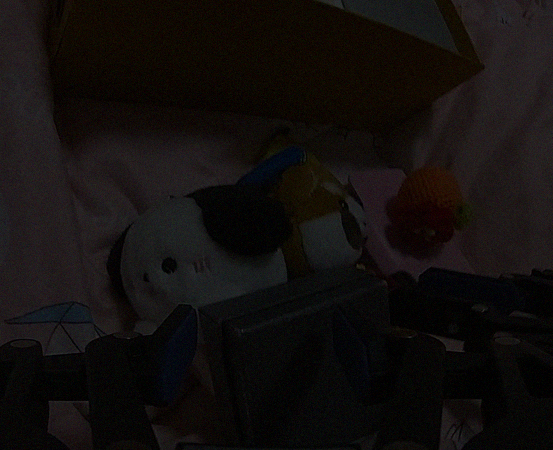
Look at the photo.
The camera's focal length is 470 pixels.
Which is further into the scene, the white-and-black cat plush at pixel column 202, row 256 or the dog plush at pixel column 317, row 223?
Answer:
dog plush
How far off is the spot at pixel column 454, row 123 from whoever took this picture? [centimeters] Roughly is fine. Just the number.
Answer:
37
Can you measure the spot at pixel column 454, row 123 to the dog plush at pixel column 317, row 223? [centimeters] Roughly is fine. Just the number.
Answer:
21
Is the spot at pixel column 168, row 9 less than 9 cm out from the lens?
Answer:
No
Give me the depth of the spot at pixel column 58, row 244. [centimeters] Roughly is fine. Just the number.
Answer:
20
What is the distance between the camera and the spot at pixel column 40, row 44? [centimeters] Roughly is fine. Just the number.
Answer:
22
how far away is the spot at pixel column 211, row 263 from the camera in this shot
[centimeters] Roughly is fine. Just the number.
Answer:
20
